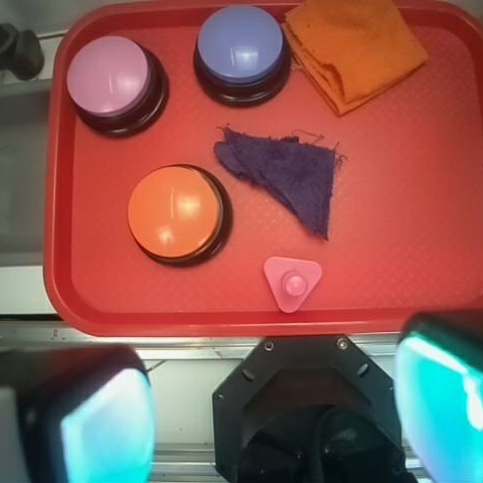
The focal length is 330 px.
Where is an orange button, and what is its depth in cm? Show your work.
Pixel: (176, 211)
Edge pixels: (150, 174), (208, 256)
Size in the image = √((208 − 150)² + (256 − 174)²) = 100 px
True size ≈ 7.8 cm
Depth = focal length × true size ÷ size in the image = 330 × 7.8 ÷ 100 = 25.7 cm
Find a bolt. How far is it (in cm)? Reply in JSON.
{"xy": [292, 283], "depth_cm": 27.0}
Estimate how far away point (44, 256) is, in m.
0.265
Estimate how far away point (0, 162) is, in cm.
29.0
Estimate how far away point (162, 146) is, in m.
0.287
